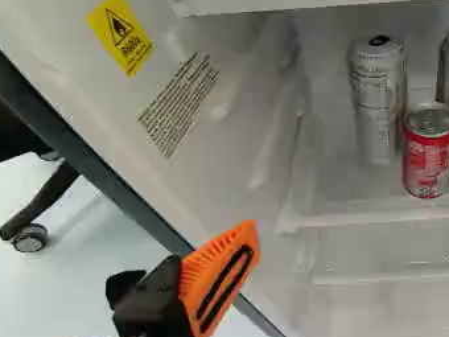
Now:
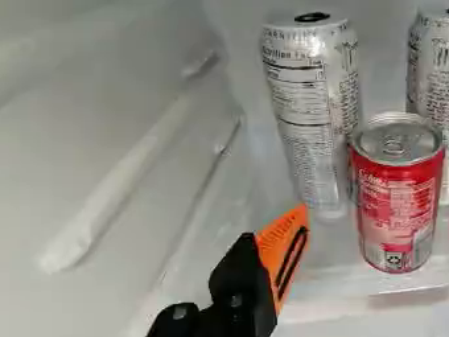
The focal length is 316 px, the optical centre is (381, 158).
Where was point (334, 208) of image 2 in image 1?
[386, 156]
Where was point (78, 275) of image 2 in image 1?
[261, 191]
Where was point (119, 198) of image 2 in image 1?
[269, 150]
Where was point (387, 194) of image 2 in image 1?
[422, 152]
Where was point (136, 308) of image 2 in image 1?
[278, 211]
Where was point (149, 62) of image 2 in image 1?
[272, 63]
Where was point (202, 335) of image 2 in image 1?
on the gripper
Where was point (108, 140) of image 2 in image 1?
[263, 117]
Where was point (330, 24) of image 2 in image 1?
[391, 49]
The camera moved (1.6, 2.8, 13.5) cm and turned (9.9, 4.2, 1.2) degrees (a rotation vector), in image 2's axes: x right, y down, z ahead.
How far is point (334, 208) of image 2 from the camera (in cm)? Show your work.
In image 1: (386, 156)
Lens distortion: small
With the camera's turn undone = (386, 156) rotated by (-9.9, -4.2, -1.2) degrees = (363, 211)
Disparity in x = 363 − 334 = 29 px
Pixels from centre = 363 − 381 = -18 px
Depth = (focal length × move right − pixels from centre × move ahead) / disparity = (316 × 1.6 − (-18) × 13.5) / 29 = (505.6 − (-243)) / 29 = 748.6 / 29 = 25.8 cm
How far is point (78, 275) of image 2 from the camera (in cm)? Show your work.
In image 1: (261, 191)
Lens distortion: too large to triangulate
Depth ≈ 16.2 cm
